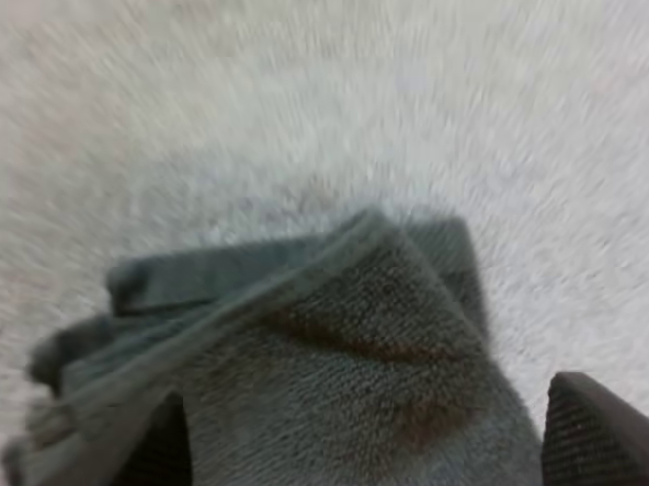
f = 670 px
From where this photo was taken, how far away is pixel (581,180) (centimetres)? 22.6
Find the distance between pixel (581,180) and pixel (57,314). Answer in centimetres. 18.7
Is pixel (429,36) at less than 11 cm from the camera? no
Along the viewing direction, how far away is pixel (57,314) (centimetres)? 23.8
What's the camera depth reading for pixel (73,327) (centimetres)? 23.5
Report the depth value at pixel (86,273). Answer in centimetres. 23.7
